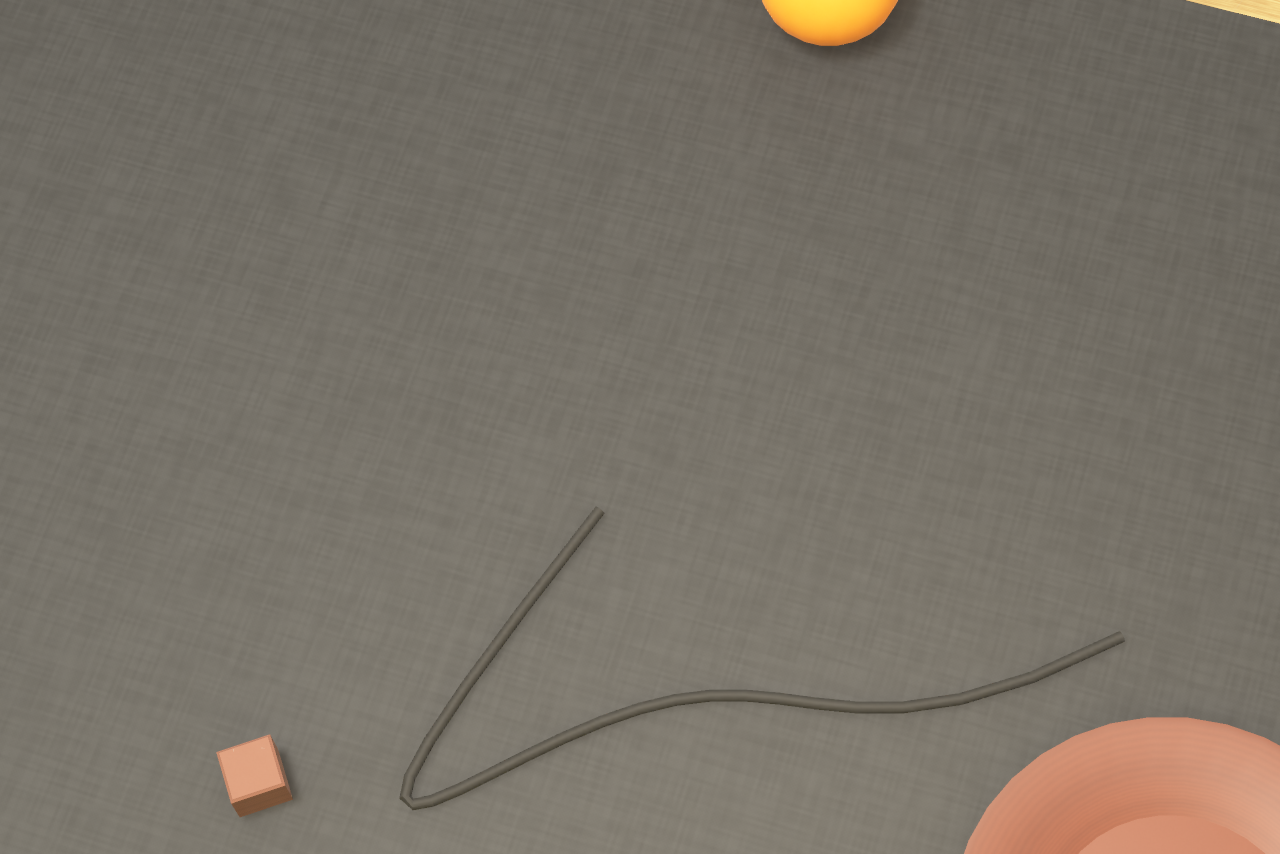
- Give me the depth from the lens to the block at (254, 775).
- 1.37 m
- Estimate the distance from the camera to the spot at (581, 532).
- 1.44 m
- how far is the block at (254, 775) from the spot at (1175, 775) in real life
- 0.45 m
